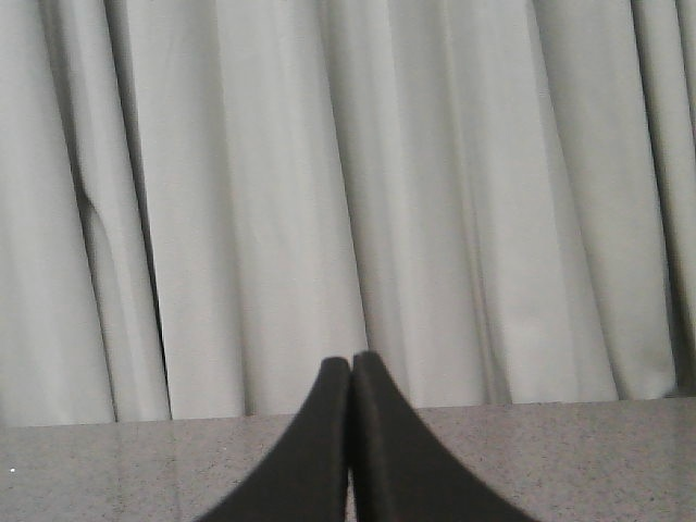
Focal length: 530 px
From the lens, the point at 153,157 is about 65.9 centimeters away.
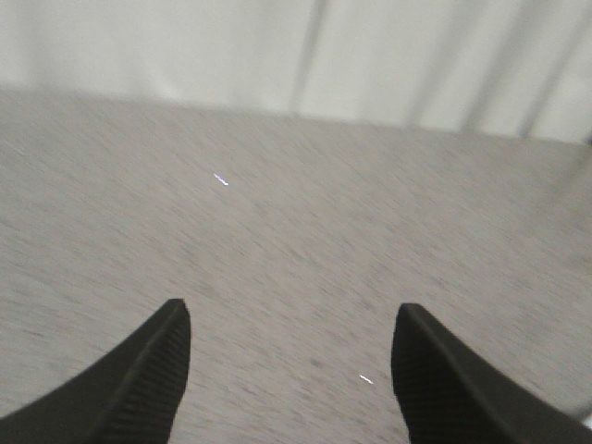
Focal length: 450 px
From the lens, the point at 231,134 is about 44.7 centimeters away.
